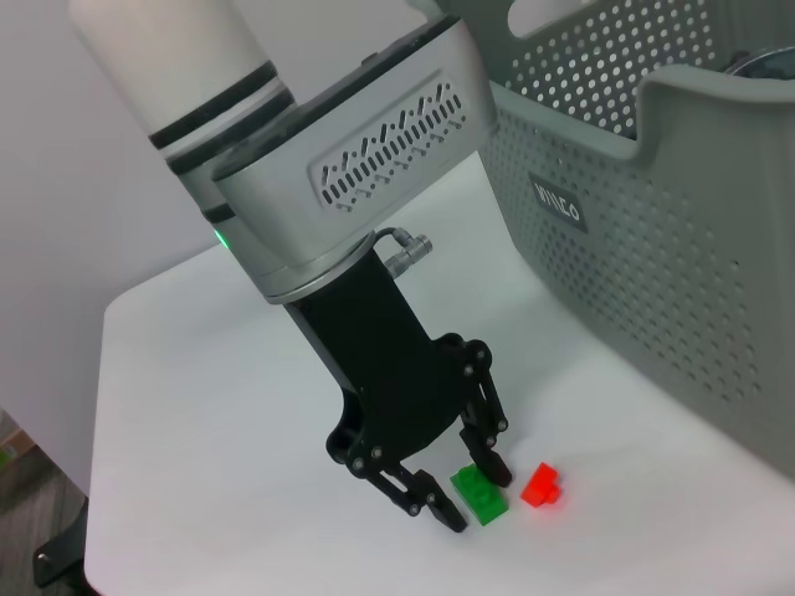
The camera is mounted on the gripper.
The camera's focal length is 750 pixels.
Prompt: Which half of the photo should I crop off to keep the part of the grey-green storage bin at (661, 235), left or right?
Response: left

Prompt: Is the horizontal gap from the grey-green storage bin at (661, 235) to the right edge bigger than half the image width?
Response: no

